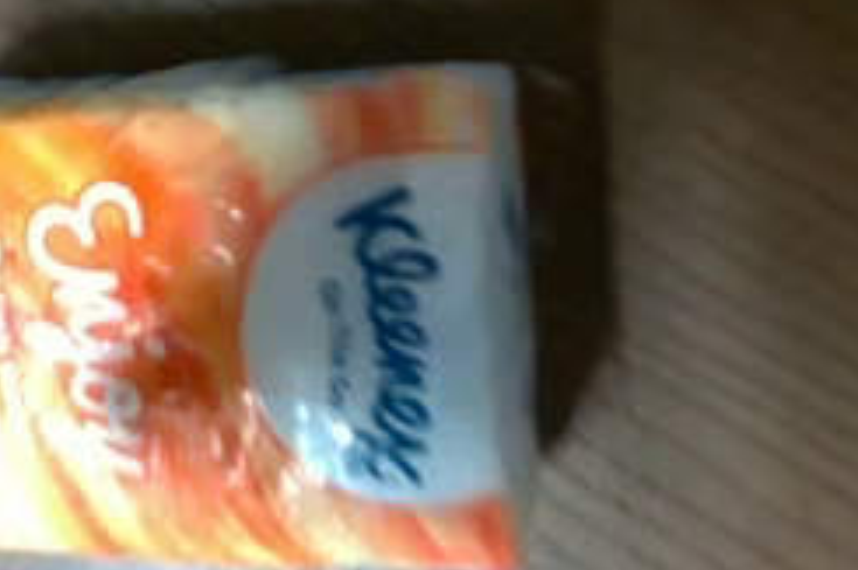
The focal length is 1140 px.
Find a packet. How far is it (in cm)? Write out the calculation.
Location: (201, 302)
Edges: (175, 80), (201, 562)
Apparent size = sqrt((201 - 175)**2 + (562 - 80)**2) = 483 px
Real size ~ 5.0 cm
Distance = focal length * real size / apparent size = 1140 * 5.0 / 483 = 11.8 cm
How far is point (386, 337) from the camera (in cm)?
10.9
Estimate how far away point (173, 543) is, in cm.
11.9
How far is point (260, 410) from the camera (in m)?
0.112
